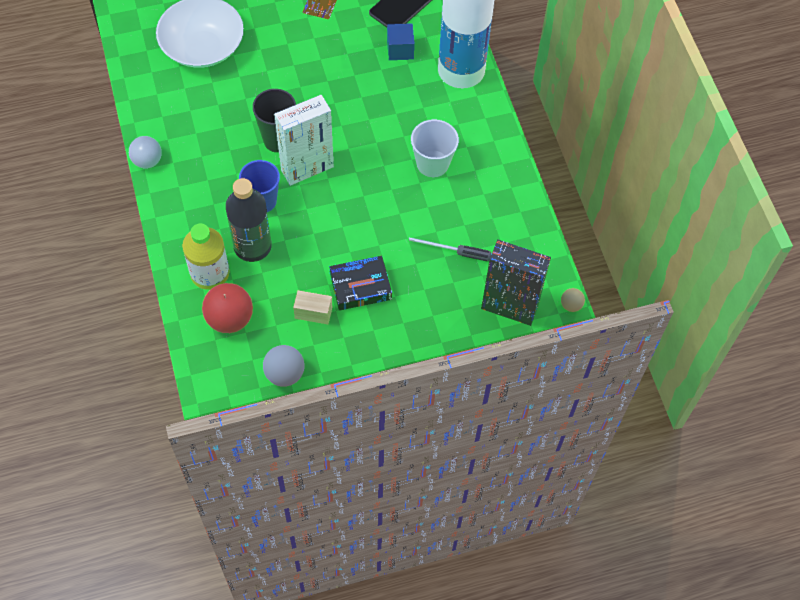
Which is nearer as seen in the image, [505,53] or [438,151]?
[438,151]

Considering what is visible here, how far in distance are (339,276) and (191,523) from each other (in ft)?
2.716

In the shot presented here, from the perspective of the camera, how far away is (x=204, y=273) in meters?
2.066

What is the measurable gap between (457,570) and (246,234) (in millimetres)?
954

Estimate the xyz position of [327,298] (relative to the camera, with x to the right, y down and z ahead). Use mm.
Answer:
(-120, -2, 2068)

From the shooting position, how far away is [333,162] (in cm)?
222.0

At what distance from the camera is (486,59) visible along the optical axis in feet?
7.537

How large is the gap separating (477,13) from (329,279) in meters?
0.518

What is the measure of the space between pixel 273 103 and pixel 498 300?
1.766 feet

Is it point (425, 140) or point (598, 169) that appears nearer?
point (425, 140)

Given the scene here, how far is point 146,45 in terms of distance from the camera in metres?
2.348

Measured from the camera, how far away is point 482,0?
2111 mm

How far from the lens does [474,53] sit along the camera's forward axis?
7.320 feet

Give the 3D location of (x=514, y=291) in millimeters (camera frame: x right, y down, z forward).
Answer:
(184, -14, 2016)

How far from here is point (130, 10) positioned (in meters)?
2.385

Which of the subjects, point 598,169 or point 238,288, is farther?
point 598,169

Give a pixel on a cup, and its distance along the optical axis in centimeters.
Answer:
(263, 180), 218.4 centimeters

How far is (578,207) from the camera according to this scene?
303.2cm
